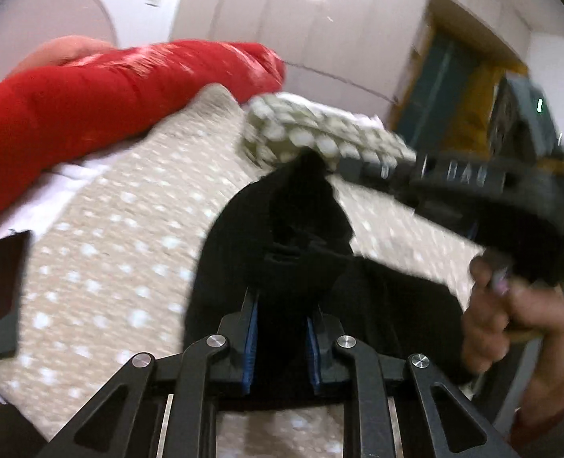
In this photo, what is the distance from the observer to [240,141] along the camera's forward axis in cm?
51.5

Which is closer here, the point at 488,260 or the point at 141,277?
the point at 488,260

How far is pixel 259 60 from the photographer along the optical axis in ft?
3.27

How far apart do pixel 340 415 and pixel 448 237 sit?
432 millimetres

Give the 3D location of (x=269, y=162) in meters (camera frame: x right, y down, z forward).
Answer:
(-0.022, -0.120, 0.431)

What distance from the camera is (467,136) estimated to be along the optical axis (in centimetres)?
224.7

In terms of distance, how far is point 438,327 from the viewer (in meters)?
0.20

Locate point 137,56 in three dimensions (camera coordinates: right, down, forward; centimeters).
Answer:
(-30.1, -36.8, 35.5)

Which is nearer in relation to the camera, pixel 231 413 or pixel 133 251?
pixel 231 413

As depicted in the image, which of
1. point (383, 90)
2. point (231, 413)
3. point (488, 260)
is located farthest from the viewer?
point (383, 90)

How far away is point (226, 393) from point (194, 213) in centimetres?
24.6

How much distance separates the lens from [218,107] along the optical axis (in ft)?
1.83

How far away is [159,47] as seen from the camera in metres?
0.42

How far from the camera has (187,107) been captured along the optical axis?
1.597ft

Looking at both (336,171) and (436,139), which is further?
(436,139)

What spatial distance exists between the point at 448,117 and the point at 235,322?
378.6 cm

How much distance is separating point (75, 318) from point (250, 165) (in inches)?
14.37

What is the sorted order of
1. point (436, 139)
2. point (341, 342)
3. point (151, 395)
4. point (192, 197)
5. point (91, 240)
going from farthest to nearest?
point (436, 139) > point (192, 197) > point (91, 240) > point (341, 342) > point (151, 395)

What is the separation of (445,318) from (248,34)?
2277mm

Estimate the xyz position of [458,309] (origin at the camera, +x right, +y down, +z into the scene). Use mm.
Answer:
(214, 95, 229)

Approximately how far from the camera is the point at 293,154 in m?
0.42

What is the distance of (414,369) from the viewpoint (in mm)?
61

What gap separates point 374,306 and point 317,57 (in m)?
2.13
